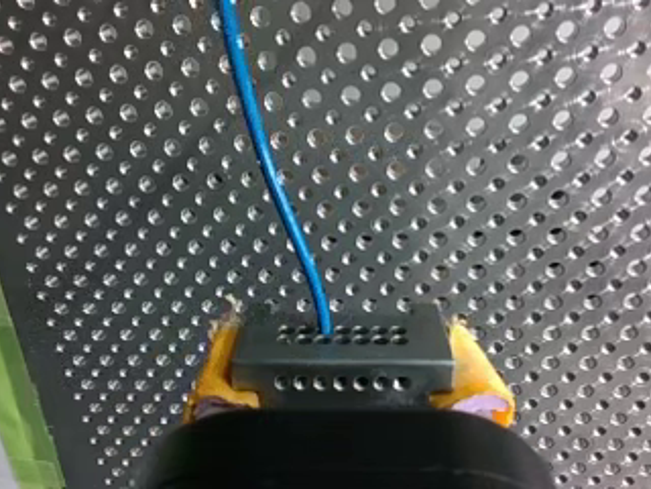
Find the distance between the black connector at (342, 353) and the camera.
About 11.3 centimeters from the camera.
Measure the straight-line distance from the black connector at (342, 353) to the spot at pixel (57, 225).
30.6 centimeters or so.
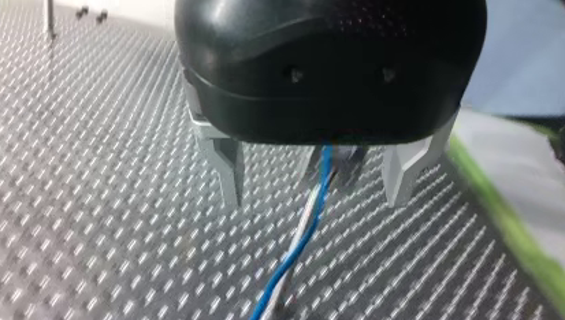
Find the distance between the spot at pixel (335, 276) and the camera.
About 31.1 centimeters from the camera.
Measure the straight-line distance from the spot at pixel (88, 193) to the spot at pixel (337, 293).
20.1 centimeters or so.
